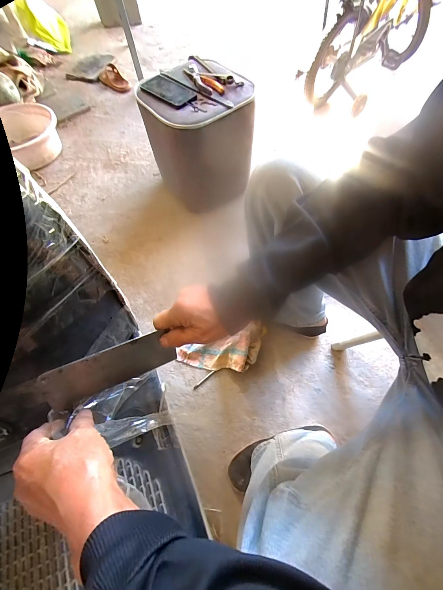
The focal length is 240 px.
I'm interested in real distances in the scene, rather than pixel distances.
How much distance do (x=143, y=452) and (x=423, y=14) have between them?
1.844m

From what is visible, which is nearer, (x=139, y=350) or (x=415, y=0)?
(x=139, y=350)

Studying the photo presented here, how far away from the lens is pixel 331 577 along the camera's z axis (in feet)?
0.569

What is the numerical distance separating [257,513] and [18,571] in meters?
0.270

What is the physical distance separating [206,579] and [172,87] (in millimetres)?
872

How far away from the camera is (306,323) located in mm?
628

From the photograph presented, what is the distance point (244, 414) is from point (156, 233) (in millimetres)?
643

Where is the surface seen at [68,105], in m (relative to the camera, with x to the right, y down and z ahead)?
(-0.671, -0.830, 1.054)

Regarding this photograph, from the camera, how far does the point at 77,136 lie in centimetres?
100.9

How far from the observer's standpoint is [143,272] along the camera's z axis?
78.5 cm

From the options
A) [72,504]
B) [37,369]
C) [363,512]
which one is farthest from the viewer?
[37,369]

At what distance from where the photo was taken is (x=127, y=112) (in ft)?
3.513

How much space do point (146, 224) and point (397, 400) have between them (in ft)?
2.753

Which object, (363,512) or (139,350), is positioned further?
(139,350)

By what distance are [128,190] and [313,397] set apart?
941mm

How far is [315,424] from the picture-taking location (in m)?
0.598

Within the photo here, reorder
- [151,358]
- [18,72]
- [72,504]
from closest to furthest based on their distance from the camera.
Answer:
1. [72,504]
2. [151,358]
3. [18,72]

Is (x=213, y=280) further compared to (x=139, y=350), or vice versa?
(x=213, y=280)

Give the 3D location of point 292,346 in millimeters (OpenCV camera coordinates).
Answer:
(199, 145, 679)

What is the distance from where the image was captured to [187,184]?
780 mm

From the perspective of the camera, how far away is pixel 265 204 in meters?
0.356

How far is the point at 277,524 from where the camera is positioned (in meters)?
0.216

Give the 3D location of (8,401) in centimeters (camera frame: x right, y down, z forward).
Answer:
(-22.8, 11.4, 25.7)
